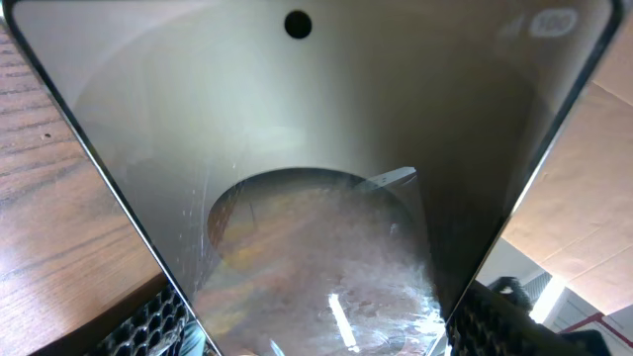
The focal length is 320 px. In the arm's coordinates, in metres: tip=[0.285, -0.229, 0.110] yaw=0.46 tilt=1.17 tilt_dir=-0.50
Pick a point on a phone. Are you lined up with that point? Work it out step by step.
Phone: pixel (315, 133)
Going straight down, the gripper lands at: (47, 75)
Gap right in the picture ≈ 0.025 m
Gap up in the picture ≈ 0.046 m (measured in the arm's xy plane; from this camera angle, the point appears below the landing spot)
Picture right, in the arm's axes = (cos(yaw), sin(yaw)) = (cos(0.46), sin(0.46)) = (0.896, 0.444)
Picture up, in the arm's axes = (-sin(yaw), cos(yaw)) = (-0.444, 0.896)
Move = gap right × picture right + gap up × picture up = 0.025 × (0.896, 0.444) + 0.046 × (-0.444, 0.896) = (0.002, 0.052) m
New position = tip + move = (0.285, -0.229) + (0.002, 0.052) = (0.287, -0.177) m
Distance to move = √(0.002² + 0.052²) = 0.052 m
Lined up (within 0.02 m)? 0.052 ≥ 0.02, so no
